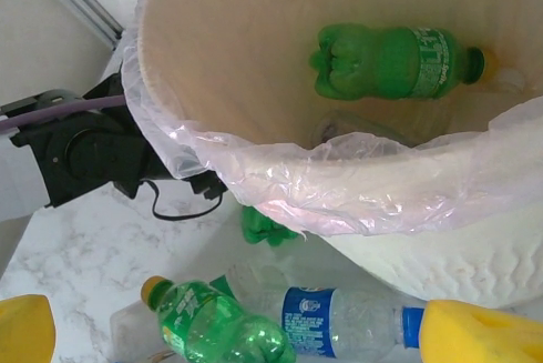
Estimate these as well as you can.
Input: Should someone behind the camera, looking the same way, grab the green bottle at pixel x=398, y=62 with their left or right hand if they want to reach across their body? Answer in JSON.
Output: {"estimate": "left"}
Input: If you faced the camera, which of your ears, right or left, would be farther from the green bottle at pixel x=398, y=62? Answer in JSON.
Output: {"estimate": "right"}
